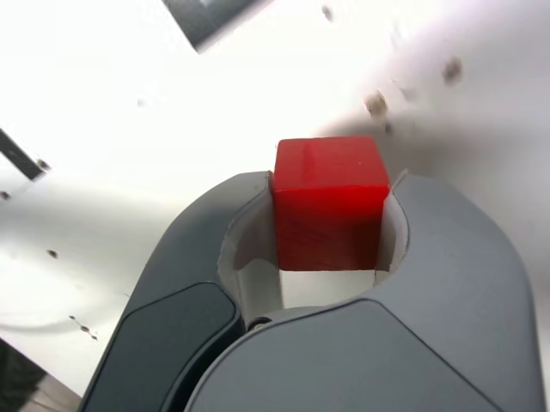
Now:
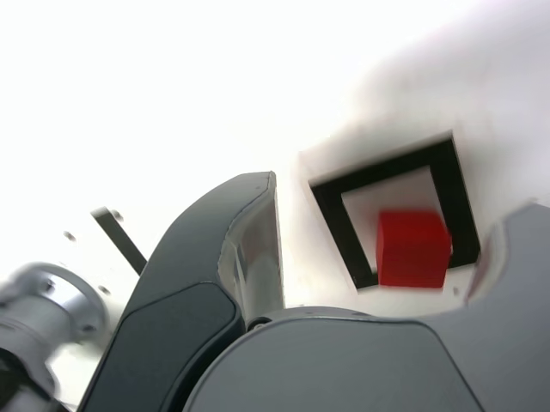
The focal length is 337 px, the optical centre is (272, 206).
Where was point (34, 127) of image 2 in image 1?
out of view
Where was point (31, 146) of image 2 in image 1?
out of view
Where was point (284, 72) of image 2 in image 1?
out of view
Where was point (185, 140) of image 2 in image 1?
out of view
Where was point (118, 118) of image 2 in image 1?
out of view
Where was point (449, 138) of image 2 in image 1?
out of view
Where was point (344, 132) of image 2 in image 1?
out of view
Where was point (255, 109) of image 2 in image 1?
out of view
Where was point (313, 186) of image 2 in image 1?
out of view
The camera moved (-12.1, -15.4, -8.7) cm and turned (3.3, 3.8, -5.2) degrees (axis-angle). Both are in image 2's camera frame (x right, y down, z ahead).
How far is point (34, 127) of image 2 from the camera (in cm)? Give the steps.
Match in image 1: out of view, so can't triangulate
Depth ≈ 26.5 cm
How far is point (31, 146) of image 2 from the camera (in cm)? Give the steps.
Match in image 1: out of view, so can't triangulate
Depth ≈ 27.4 cm
